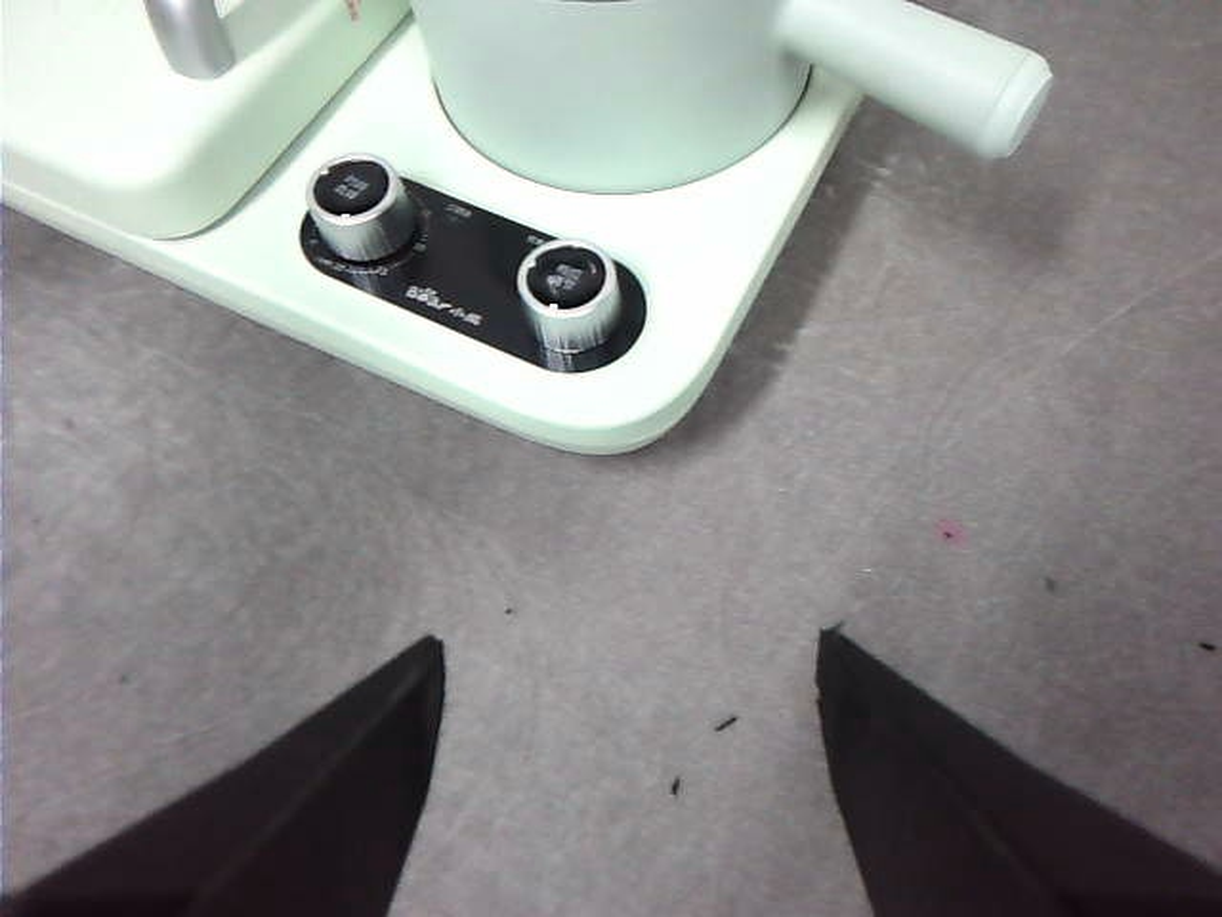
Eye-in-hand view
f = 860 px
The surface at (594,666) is zero millimetres above the work surface.
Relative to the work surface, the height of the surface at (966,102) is one hundred thirteen millimetres.
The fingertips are one hundred seventy-nine millimetres off the work surface.
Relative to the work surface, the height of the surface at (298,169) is fifty-eight millimetres.
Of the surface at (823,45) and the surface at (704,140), the surface at (704,140) is lower.
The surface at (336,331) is fifty-four millimetres above the work surface.
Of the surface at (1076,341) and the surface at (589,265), the surface at (1076,341) is lower.
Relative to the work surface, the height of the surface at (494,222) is fifty-seven millimetres.
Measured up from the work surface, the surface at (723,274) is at fifty-five millimetres.
